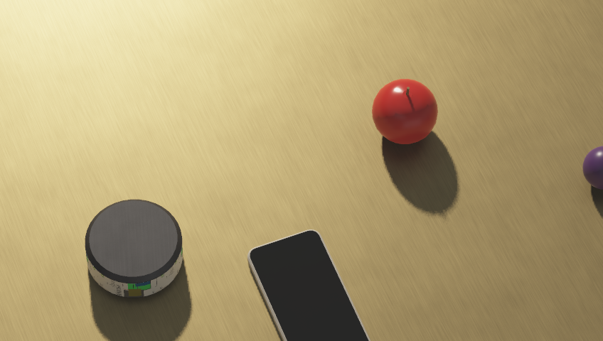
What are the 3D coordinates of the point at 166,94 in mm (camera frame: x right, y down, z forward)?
(-127, -72, 1809)

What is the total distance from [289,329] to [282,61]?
11.49 inches

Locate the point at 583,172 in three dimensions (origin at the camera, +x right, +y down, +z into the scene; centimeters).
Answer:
(25.7, 0.2, 176.0)

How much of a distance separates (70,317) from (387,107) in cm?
34.3

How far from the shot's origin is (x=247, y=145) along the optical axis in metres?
1.78

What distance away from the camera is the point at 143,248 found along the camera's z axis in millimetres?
1679

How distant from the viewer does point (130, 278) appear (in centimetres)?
166.4

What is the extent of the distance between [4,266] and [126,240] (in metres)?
0.11

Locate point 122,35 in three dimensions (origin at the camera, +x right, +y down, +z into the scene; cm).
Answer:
(-17.1, -13.0, 184.4)

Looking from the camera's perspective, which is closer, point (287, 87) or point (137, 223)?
point (137, 223)

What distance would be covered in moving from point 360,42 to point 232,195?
8.30 inches

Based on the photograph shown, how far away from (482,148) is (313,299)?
0.753 ft

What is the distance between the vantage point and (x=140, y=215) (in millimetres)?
1697

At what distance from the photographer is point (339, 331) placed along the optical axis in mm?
1673

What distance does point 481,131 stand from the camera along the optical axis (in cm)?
179.9

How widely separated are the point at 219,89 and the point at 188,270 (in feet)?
0.65

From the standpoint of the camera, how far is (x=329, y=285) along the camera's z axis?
1.70 m

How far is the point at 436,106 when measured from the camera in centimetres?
176.7

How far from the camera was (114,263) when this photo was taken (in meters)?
1.67
